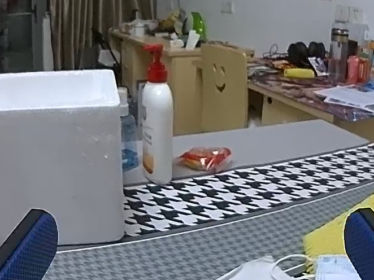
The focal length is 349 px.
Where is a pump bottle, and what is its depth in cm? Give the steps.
Pixel: (156, 124)
Edge pixels: (157, 44), (157, 183)
Size in the image = 183 - 44 = 139 px
Actual size ≈ 19.6 cm
Distance = focal length * actual size / size in the image = 349 * 19.6 / 139 = 49.2 cm
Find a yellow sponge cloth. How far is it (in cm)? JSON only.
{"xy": [327, 240], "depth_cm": 33.0}
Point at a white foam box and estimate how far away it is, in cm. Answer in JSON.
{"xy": [42, 152], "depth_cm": 30.6}
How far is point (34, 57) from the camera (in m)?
3.624
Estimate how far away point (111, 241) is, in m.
0.358
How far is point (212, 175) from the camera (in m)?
0.529
